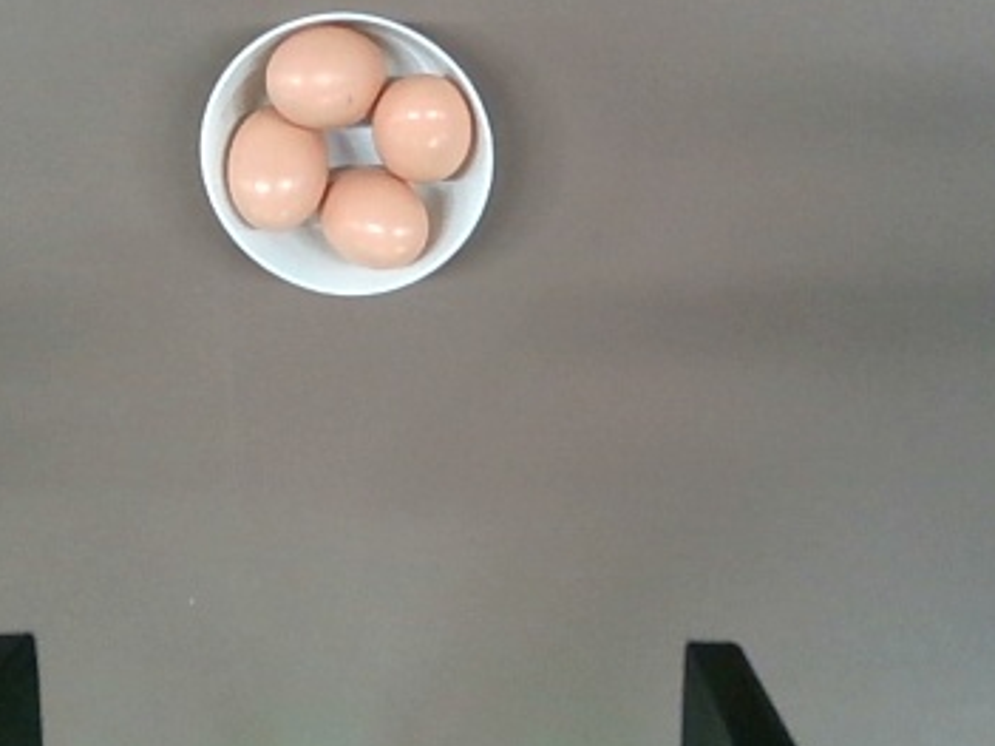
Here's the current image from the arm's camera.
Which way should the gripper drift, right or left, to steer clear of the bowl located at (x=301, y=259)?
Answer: right
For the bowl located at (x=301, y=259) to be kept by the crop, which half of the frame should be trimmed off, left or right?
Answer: right
